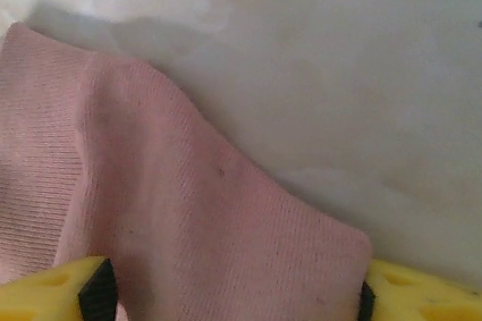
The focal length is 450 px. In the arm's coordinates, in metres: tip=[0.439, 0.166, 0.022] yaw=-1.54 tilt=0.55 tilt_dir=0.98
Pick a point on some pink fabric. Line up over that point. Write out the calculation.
Pink fabric: pixel (92, 159)
Going straight down, the gripper lands at: (227, 278)
Gap right in the picture ~ -0.024 m
Gap up in the picture ~ 0.026 m
Picture right, in the arm's axes = (cos(yaw), sin(yaw)) = (cos(-1.54), sin(-1.54)) = (0.031, -1.000)
Picture up, in the arm's axes = (-sin(yaw), cos(yaw)) = (1.000, 0.031)
Move = gap right * picture right + gap up * picture up = -0.024 * (0.031, -1.000) + 0.026 * (1.000, 0.031) = (0.025, 0.025) m
Goal = tip + move = (0.439, 0.166) + (0.025, 0.025) = (0.464, 0.191) m
Length of the move = sqrt(0.025**2 + 0.025**2) = 0.035 m
Lined up before the move (within 0.02 m)? 0.035 >= 0.02, so no
